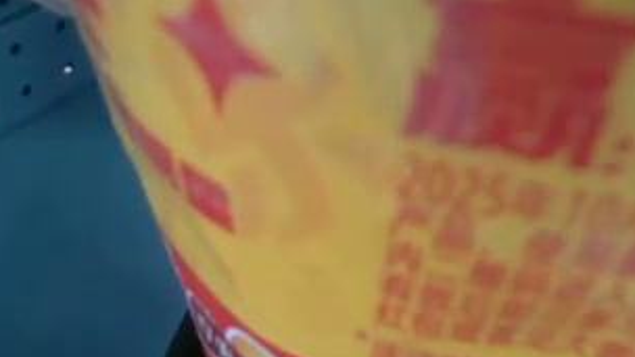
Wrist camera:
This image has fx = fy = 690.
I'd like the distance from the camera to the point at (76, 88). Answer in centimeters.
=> 33 centimeters
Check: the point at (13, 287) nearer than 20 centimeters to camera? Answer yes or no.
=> no
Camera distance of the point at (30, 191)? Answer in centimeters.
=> 31 centimeters
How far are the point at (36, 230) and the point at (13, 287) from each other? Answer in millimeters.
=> 28 millimeters
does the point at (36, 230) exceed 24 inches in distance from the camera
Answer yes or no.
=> no
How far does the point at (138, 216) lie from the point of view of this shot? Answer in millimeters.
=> 333 millimeters
